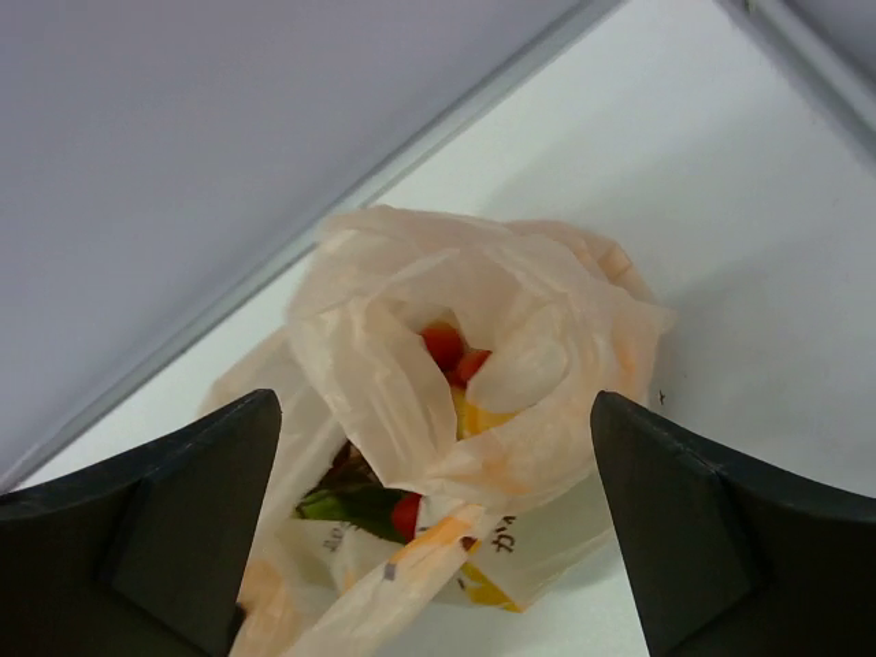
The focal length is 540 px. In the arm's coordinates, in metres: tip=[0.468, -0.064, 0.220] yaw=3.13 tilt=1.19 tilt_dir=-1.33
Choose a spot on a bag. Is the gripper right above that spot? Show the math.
Bag: pixel (527, 500)
Spot straight below the gripper: (535, 421)
Error right in the image ≈ -0.007 m
Error up in the image ≈ -0.029 m
Image right, in the arm's axes = (cos(yaw), sin(yaw)) = (cos(3.13), sin(3.13)) = (-1.000, 0.012)
Image up, in the arm's axes = (-sin(yaw), cos(yaw)) = (-0.012, -1.000)
Move = error right × image right + error up × image up = -0.007 × (-1.000, 0.012) + (-0.029) × (-0.012, -1.000) = (0.007, 0.029) m
New position = tip + move = (0.468, -0.064) + (0.007, 0.029) = (0.475, -0.035) m
Length of the move = √(0.007² + 0.029²) = 0.030 m
Lined up (within 0.02 m)? 0.030 ≥ 0.02, so no
